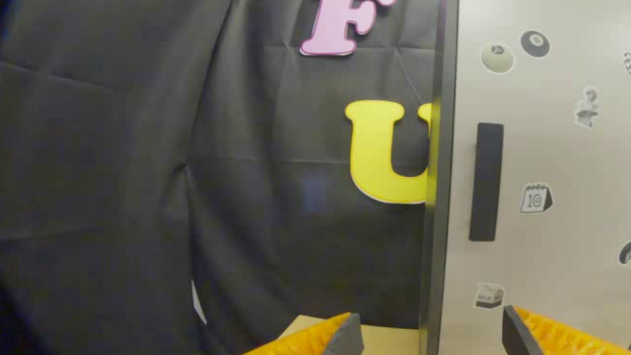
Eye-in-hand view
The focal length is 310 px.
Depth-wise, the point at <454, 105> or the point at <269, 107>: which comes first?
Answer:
point at <454, 105>
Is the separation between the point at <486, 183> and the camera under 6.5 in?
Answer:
No
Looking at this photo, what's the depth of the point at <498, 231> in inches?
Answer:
13.6
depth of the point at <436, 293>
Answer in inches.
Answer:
14.7
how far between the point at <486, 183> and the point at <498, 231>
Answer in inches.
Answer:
3.1
